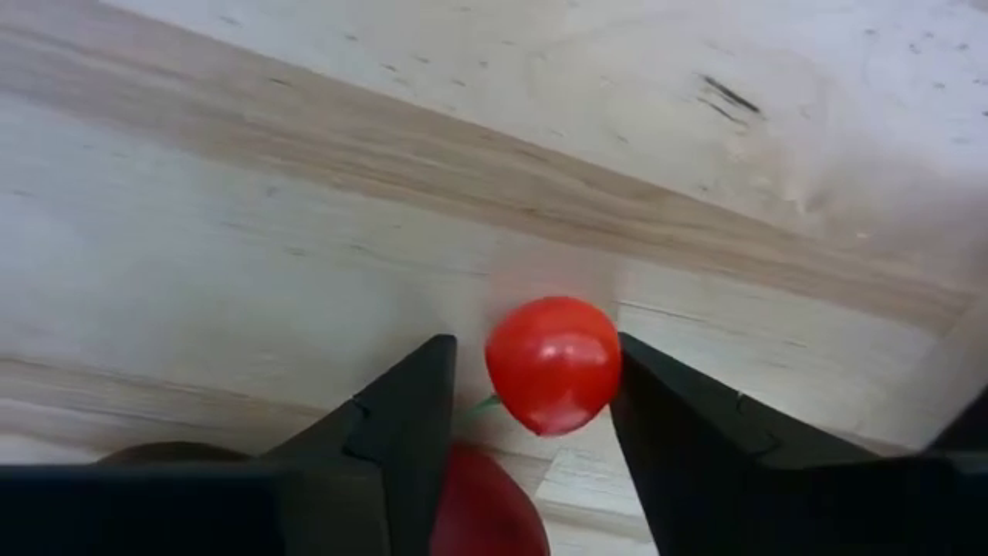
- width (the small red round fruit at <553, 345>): 2.5 centimetres.
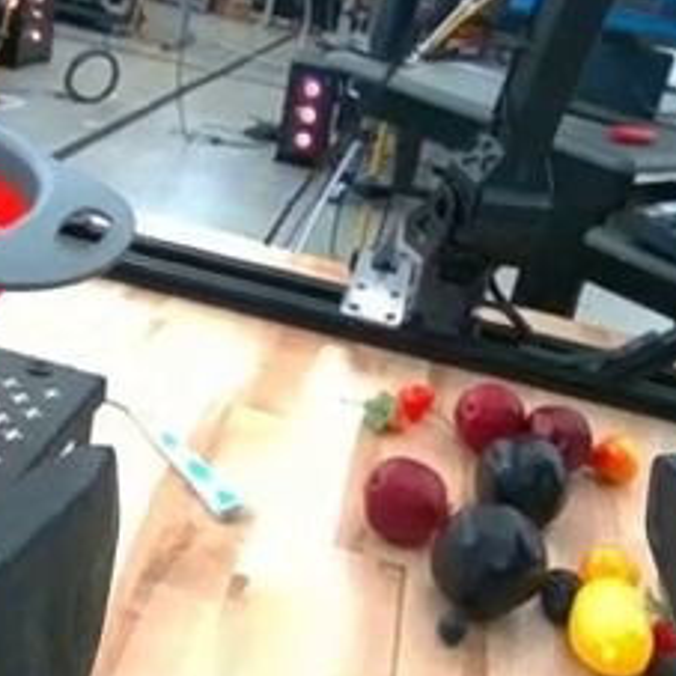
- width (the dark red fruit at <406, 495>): 4.6 centimetres.
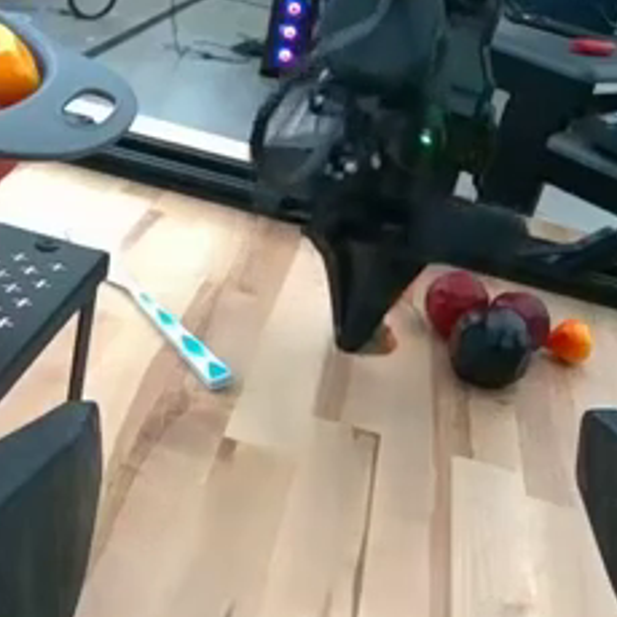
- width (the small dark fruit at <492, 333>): 4.3 centimetres.
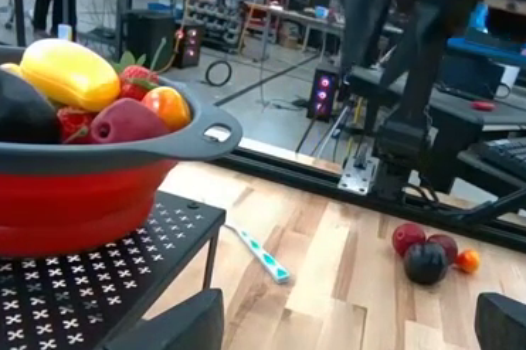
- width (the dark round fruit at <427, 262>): 4.5 centimetres.
